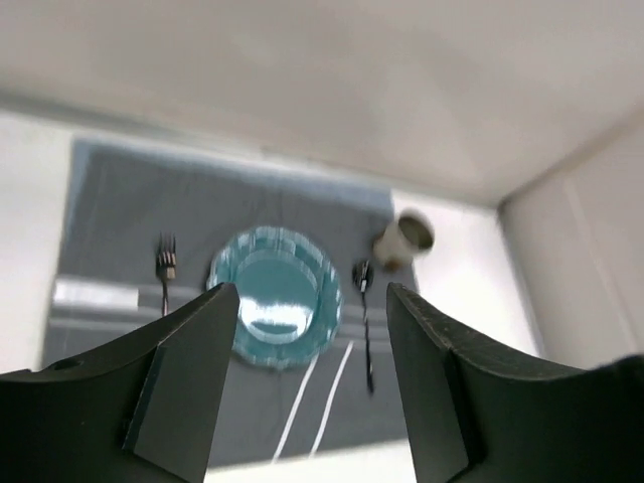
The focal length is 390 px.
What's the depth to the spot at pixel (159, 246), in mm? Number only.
523

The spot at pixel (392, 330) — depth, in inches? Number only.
5.3

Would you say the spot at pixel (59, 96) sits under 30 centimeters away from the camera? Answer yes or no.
No.

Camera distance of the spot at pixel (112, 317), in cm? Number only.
46.3

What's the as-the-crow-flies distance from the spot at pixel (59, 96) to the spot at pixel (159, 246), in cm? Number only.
25.7

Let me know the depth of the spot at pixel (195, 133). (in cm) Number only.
63.0

